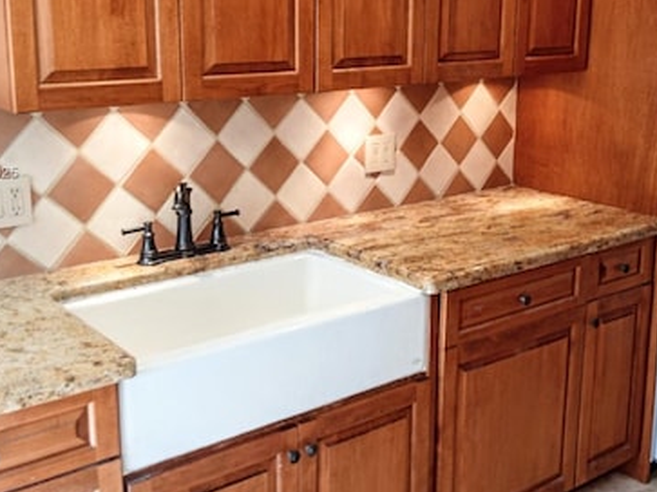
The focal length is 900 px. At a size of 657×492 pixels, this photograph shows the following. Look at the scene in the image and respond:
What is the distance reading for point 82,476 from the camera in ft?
5.50

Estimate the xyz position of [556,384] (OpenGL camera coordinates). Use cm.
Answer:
(63, -38, -251)

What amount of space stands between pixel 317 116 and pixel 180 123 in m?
0.43

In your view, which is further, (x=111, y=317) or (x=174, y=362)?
(x=111, y=317)

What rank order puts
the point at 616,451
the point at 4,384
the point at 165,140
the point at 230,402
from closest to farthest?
the point at 4,384 < the point at 230,402 < the point at 165,140 < the point at 616,451

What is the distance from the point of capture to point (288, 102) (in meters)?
2.45

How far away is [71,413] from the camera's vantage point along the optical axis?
163 cm

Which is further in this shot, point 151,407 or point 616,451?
point 616,451

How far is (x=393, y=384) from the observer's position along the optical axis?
214 centimetres

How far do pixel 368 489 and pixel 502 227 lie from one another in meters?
0.85

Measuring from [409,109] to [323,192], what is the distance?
402mm

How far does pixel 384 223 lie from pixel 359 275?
0.35 m

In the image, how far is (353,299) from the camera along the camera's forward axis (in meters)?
2.31

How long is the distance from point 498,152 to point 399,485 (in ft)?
4.18

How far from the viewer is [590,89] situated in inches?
109

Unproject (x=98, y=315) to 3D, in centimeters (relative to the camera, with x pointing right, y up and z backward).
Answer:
(-52, -15, -207)

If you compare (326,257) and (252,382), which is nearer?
(252,382)

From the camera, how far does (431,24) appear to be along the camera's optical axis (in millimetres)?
2313

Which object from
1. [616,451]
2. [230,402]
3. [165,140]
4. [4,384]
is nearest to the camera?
[4,384]

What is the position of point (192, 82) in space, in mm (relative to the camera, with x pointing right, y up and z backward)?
(-295, 357, -1954)

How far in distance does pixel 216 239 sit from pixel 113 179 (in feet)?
0.97

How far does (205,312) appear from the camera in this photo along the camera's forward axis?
7.39 feet

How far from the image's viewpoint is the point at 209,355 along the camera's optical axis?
5.86ft
